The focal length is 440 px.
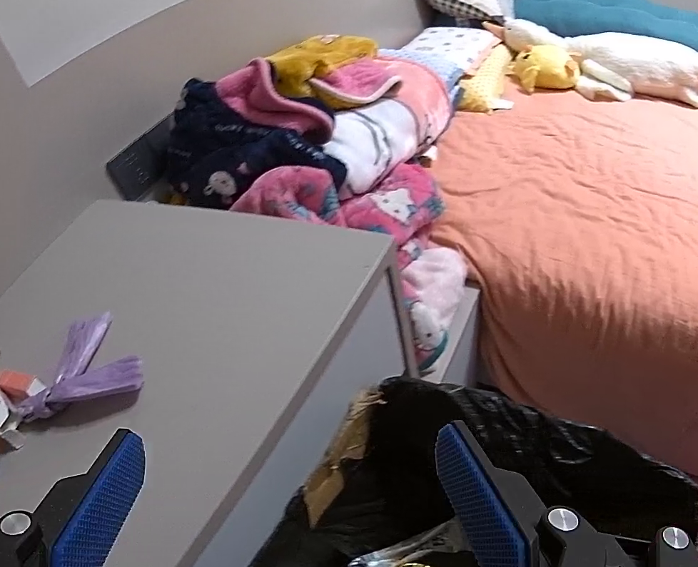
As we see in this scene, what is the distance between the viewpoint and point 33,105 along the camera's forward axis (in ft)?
1.512

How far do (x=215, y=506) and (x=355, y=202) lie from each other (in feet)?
1.760

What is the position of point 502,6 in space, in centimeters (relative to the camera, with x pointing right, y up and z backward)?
(61.4, 105.2, -135.2)

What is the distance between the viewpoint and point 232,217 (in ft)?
1.469

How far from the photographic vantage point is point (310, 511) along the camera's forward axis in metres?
0.332

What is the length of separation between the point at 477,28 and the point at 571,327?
122.1 cm

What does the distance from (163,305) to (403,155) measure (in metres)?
0.568

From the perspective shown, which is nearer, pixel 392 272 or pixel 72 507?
pixel 72 507

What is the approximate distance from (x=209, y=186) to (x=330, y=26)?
2.297ft

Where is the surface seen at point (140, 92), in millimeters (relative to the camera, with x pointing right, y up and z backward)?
(-331, 325, -616)

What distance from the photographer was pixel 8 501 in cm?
24.6

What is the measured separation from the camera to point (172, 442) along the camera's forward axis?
0.268 metres

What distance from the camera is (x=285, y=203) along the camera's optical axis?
0.510 meters

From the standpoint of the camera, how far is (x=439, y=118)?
908 millimetres

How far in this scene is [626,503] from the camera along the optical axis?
27.4 centimetres

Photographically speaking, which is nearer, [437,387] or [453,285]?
[437,387]

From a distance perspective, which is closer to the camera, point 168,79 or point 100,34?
point 100,34

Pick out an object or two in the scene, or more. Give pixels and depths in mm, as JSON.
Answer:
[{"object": "bed", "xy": [611, 237], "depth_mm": 700}, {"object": "black bag", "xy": [540, 430], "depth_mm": 318}]
